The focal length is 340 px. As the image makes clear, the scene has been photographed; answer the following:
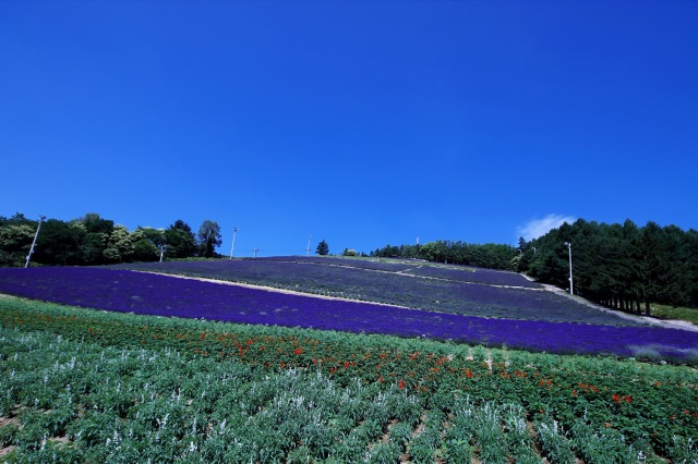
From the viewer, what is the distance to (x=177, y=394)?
8.27 m

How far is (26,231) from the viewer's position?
63062 millimetres

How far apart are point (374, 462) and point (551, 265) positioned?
2808 inches

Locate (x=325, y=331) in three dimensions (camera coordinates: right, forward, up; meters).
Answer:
(-1.22, 17.94, -5.20)

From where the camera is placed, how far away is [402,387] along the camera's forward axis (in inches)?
342

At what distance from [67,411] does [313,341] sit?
7970 millimetres

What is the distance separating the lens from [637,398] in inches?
308

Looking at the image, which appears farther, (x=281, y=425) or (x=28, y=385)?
(x=28, y=385)

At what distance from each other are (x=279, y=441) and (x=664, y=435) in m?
7.27

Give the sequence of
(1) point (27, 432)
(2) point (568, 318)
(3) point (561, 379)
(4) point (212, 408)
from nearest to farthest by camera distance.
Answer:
(1) point (27, 432), (4) point (212, 408), (3) point (561, 379), (2) point (568, 318)

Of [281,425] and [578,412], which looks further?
[578,412]

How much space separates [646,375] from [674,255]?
57.6 meters

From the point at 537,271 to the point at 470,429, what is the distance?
78562 mm

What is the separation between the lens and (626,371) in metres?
11.0

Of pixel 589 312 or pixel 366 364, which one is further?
pixel 589 312

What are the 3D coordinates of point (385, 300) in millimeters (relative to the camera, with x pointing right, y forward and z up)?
(3457, 32594, -6450)

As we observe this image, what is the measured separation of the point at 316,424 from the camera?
6691 mm

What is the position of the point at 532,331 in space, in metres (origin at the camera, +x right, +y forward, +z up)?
(11.04, 20.70, -6.00)

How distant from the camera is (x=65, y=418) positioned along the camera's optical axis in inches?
249

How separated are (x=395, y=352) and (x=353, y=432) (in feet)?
18.9

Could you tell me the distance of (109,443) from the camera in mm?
5555

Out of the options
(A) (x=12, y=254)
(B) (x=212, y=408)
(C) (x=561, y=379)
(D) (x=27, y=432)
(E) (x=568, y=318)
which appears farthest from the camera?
(A) (x=12, y=254)

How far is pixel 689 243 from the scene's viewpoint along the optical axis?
6184 centimetres
